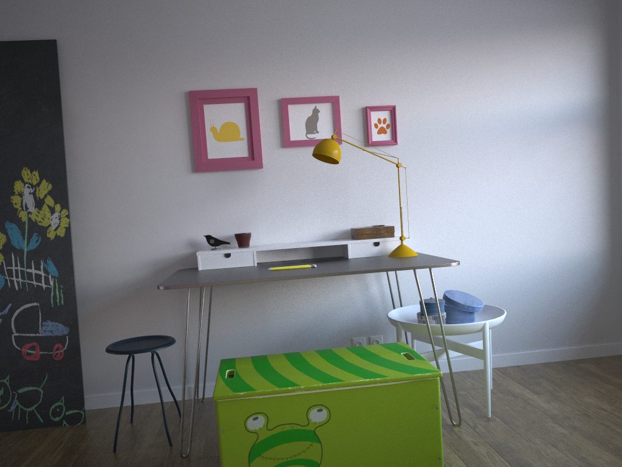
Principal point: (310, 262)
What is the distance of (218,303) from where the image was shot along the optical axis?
121 inches

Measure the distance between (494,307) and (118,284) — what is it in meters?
2.05

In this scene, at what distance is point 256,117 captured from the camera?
299 centimetres

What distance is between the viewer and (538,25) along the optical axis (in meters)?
3.14

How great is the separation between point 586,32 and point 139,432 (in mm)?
3348

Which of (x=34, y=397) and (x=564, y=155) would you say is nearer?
(x=34, y=397)

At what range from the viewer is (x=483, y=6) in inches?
122

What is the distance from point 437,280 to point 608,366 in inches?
43.8

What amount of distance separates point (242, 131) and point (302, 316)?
111cm

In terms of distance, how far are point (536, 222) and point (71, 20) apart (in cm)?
285

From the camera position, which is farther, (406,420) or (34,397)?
(34,397)

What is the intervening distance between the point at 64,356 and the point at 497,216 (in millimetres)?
2553

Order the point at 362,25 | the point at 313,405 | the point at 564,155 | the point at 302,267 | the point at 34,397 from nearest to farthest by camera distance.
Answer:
the point at 313,405 → the point at 302,267 → the point at 34,397 → the point at 362,25 → the point at 564,155

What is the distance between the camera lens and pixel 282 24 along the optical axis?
2.98 metres

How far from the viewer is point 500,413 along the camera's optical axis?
2.58m

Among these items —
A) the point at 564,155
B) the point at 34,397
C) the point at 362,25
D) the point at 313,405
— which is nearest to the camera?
the point at 313,405

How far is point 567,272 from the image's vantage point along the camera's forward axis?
3.29m

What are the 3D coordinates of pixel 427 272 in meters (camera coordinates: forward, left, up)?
(3.19, -0.69, -0.05)

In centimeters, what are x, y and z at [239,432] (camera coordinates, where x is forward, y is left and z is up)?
(186, 25, -59)

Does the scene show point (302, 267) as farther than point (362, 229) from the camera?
No

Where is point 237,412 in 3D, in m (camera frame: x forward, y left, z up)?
(1.86, 0.25, -0.51)

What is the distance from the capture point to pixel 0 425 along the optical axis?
2.77 meters

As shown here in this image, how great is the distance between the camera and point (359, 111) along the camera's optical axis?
10.1 ft
